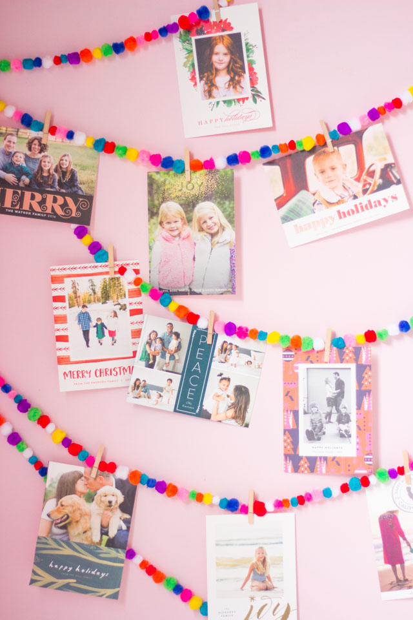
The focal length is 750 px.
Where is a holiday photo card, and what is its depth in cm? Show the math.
Pixel: (337, 186)
Opposite edges: (276, 206), (395, 165)
Size in the image = √((395 − 276)² + (206 − 165)²) = 126 px
Actual size ≈ 17.3 cm
Distance = focal length × actual size / size in the image = 750 × 17.3 / 126 = 103.0 cm
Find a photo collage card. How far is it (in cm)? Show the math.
Pixel: (196, 372)
Opposite edges: (137, 356), (257, 389)
Size in the image = √((257 − 137)² + (389 − 356)²) = 124 px
Actual size ≈ 17.3 cm
Distance = focal length × actual size / size in the image = 750 × 17.3 / 124 = 104.6 cm
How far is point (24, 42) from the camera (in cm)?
105.3
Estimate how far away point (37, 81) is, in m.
1.051
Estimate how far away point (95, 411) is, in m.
1.066
